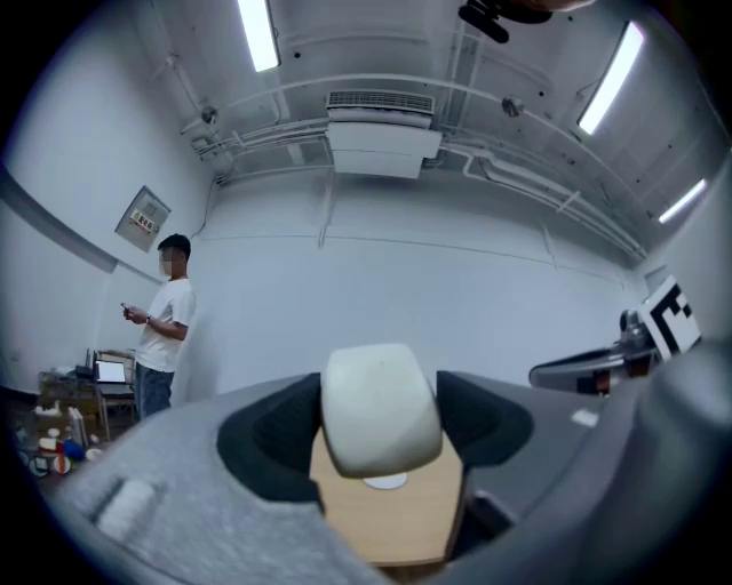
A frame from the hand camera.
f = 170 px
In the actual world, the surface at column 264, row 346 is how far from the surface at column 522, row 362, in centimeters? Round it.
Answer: 203 cm.
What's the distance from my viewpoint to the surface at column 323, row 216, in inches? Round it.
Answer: 57 in.
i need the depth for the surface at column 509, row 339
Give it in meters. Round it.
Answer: 1.14 m.
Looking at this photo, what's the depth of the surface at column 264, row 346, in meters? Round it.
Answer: 1.14 m.
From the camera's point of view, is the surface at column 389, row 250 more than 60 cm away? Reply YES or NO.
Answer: YES.
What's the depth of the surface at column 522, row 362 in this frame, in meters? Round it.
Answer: 1.08 m.
